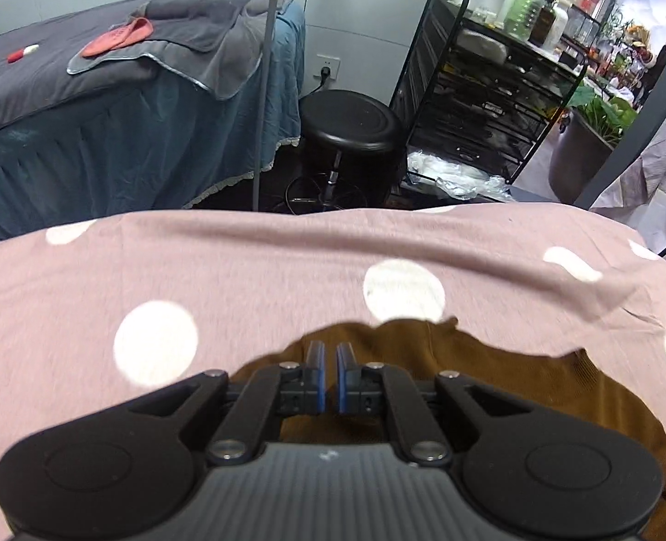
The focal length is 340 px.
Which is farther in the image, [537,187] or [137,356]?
[537,187]

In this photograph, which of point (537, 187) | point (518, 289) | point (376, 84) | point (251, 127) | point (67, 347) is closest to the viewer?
point (67, 347)

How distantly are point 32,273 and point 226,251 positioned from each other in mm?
197

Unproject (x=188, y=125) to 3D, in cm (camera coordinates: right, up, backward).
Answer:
(-25.9, 26.1, -54.5)

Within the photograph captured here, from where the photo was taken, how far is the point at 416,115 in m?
0.77

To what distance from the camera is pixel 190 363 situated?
22.1 centimetres

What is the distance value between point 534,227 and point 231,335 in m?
0.31

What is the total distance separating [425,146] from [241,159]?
18.05 inches

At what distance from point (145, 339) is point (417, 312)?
0.682 ft

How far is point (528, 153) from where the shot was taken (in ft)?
2.55

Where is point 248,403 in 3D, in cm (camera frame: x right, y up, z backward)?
(-2.1, -3.2, -7.8)

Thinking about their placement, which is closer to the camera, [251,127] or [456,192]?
[251,127]

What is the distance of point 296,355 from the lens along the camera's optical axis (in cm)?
22.7

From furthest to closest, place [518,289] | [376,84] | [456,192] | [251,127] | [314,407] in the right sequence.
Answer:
[376,84] → [456,192] → [251,127] → [518,289] → [314,407]

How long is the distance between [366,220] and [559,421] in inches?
9.93

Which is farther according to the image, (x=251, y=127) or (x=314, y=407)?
(x=251, y=127)

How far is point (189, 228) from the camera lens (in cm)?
28.1

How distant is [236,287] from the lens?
0.856ft

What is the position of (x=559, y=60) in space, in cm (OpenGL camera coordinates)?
(53.0, 48.6, -55.7)

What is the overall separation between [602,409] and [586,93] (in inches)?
80.33

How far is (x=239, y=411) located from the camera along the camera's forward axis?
75 millimetres

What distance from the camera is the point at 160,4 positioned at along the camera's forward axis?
0.43 metres

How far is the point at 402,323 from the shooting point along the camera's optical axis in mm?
241
